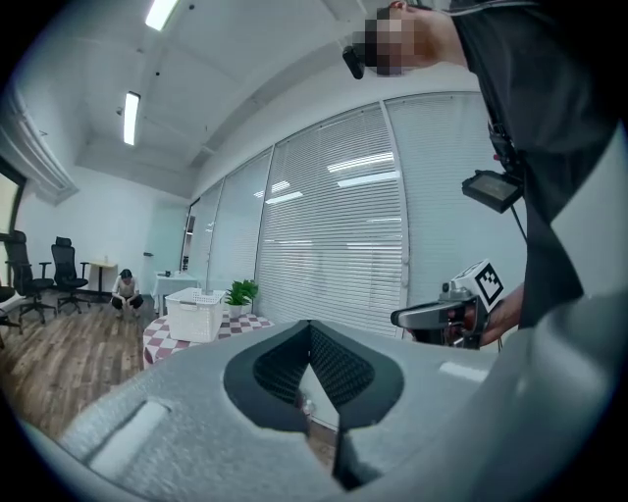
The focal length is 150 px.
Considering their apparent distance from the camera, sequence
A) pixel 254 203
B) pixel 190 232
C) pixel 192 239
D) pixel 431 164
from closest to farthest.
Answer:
pixel 431 164
pixel 254 203
pixel 192 239
pixel 190 232

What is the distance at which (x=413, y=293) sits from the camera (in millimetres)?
635

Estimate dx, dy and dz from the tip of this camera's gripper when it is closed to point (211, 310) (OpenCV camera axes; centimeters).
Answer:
(-47.9, 24.0, 48.2)

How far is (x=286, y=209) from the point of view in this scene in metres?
1.16

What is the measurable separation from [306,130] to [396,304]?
5.169ft

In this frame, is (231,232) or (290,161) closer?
(290,161)

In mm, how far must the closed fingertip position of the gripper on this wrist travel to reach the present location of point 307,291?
873

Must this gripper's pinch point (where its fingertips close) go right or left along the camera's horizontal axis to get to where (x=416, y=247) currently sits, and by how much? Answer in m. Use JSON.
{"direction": "right", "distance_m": 0.521}

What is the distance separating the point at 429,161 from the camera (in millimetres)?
648

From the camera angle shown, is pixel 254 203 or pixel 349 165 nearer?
pixel 349 165

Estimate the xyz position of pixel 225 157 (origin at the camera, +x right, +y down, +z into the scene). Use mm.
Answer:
(-1549, -1640, 2199)

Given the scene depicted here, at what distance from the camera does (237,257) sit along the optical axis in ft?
4.63

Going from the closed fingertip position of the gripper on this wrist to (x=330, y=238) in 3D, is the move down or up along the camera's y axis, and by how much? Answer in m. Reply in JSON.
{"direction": "up", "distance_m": 0.113}

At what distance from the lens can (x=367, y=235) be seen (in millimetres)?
796

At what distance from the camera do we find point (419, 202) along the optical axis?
66.8cm

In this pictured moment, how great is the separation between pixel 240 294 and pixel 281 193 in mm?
886

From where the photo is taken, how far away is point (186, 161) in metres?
2.75

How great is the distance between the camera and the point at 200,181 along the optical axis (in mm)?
2831

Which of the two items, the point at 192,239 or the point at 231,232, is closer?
the point at 231,232

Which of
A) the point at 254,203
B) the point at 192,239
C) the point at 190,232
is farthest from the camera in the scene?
the point at 190,232

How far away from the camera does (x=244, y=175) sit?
5.415 ft

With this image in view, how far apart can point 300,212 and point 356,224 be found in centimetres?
43.5

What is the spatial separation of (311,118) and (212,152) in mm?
2229

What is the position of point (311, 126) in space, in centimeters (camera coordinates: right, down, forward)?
(0.1, -113.6, 115.7)

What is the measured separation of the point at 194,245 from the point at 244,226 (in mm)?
1698

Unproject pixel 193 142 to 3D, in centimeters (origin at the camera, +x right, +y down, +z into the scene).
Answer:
(-252.2, -227.3, 226.4)

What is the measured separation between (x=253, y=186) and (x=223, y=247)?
0.80 m
